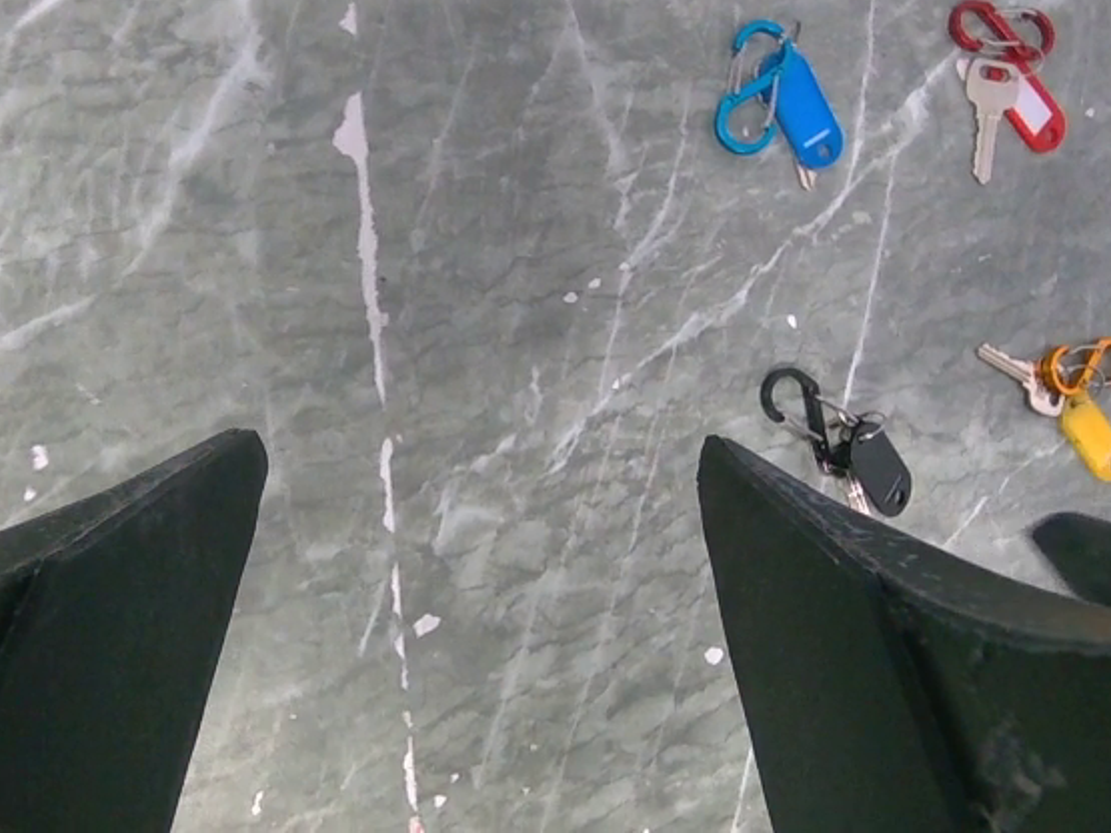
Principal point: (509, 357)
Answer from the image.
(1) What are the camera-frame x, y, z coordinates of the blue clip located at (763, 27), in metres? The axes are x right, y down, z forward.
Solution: (0.096, -0.125, 0.295)
